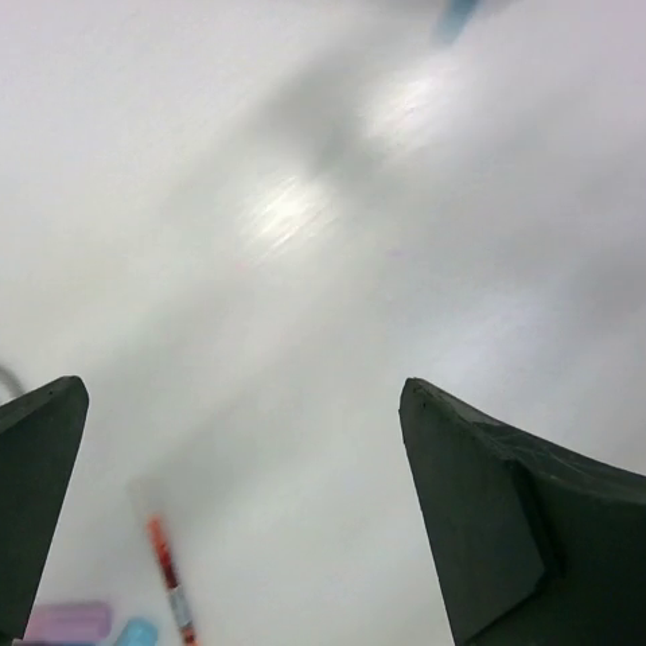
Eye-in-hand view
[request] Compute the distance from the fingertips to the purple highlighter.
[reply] Approximately 32 cm.
